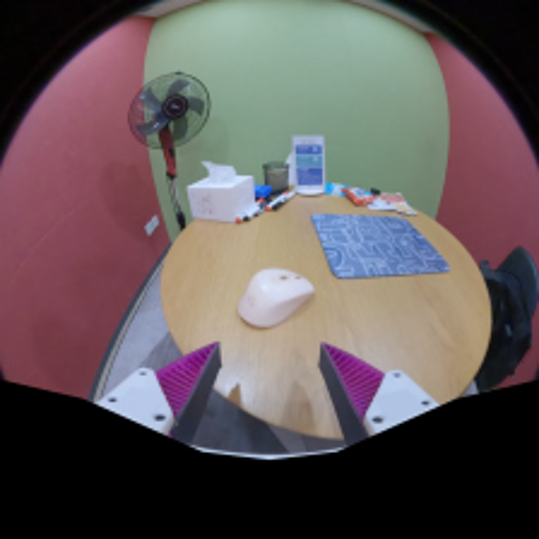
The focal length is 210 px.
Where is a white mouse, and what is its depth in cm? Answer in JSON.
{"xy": [273, 294], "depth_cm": 26.6}
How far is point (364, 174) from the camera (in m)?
1.302
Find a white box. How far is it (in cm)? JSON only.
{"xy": [208, 198], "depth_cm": 49.3}
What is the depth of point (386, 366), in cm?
20.8
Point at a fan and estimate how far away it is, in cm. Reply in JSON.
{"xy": [169, 111], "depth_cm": 67.1}
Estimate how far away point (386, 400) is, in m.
0.071
